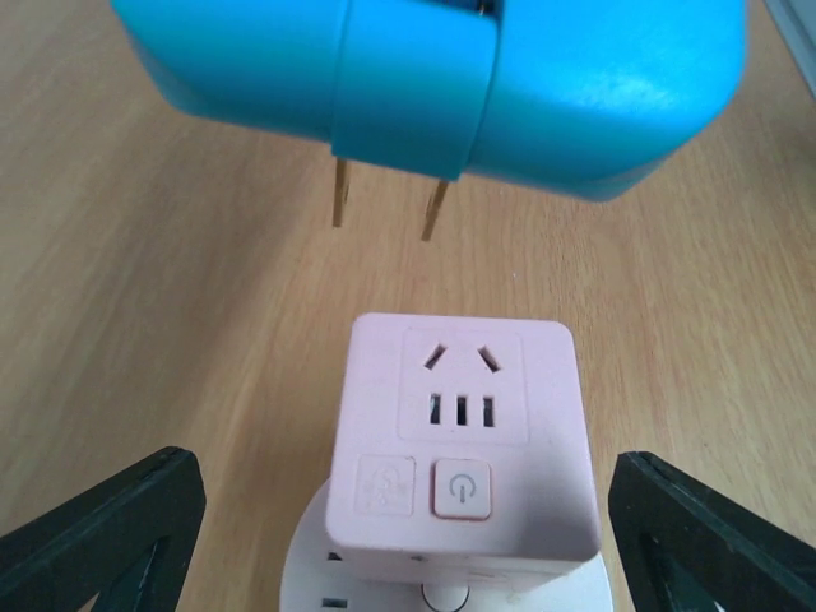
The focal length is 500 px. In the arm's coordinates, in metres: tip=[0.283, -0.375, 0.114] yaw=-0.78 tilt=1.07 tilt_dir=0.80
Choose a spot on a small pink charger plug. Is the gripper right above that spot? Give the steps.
Small pink charger plug: pixel (463, 485)
Where the gripper would land: (408, 498)
Error right in the image ≈ 0.012 m
Error up in the image ≈ 0.002 m
Image right, in the arm's axes = (cos(yaw), sin(yaw)) = (cos(-0.78), sin(-0.78)) = (0.711, -0.703)
Image up, in the arm's axes = (-sin(yaw), cos(yaw)) = (0.703, 0.711)
Move = error right × image right + error up × image up = 0.012 × (0.711, -0.703) + 0.002 × (0.703, 0.711) = (0.010, -0.007) m
Goal = tip + move = (0.283, -0.375) + (0.010, -0.007) = (0.293, -0.382) m
Distance to move = √(0.010² + (-0.007)²) = 0.012 m
Lined up (within 0.02 m)? 0.012 < 0.02, so yes
